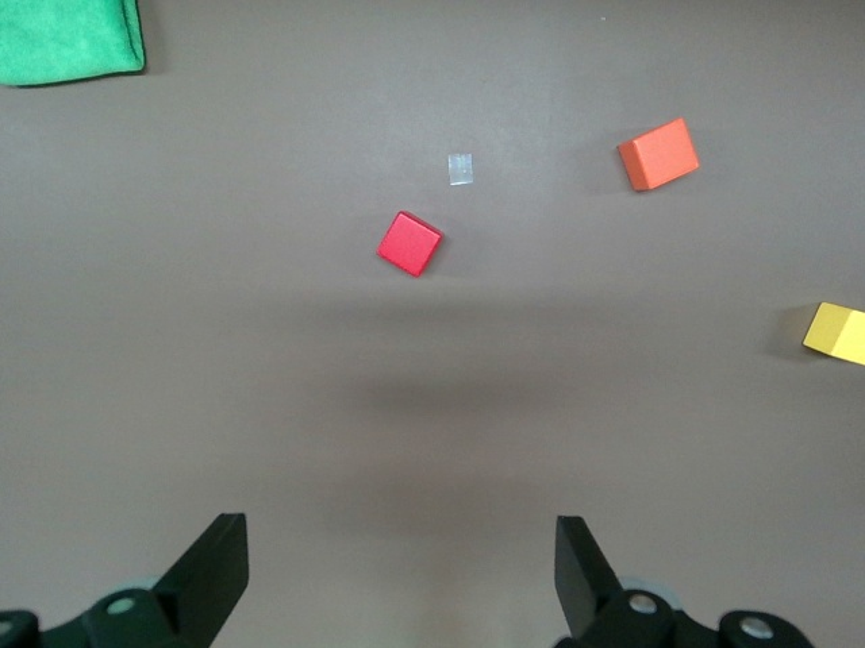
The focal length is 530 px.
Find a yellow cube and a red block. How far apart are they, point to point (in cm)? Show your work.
Yellow cube: at (835, 334), depth ≈ 53.1 cm
Red block: at (410, 243), depth ≈ 51.2 cm
Gap in the image plane ≈ 44.3 cm
Depth gap = 53.1 - 51.2 = 1.9 cm
Straight-line distance = √(gap in the image plane² + depth gap²) = √(44.3² + 1.9²) = 44.3 cm
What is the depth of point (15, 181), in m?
0.56
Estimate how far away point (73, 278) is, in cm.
58.2
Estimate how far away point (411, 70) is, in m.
0.52
